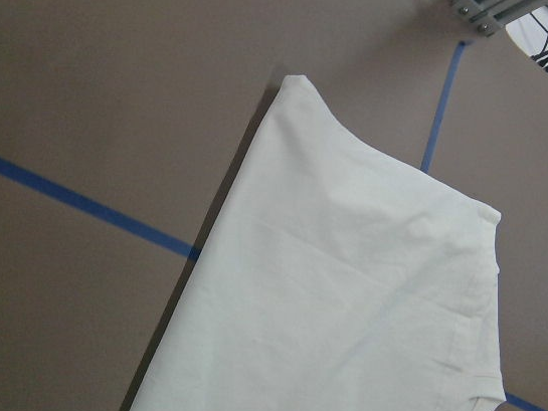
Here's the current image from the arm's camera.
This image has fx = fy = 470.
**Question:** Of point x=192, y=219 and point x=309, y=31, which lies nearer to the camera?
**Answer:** Point x=192, y=219.

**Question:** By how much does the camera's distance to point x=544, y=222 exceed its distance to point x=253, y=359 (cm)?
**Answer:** Approx. 20 cm.

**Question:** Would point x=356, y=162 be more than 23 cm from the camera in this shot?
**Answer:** Yes.

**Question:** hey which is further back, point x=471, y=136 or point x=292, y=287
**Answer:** Point x=471, y=136.

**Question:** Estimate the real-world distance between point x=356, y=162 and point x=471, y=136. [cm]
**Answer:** Approx. 16 cm.

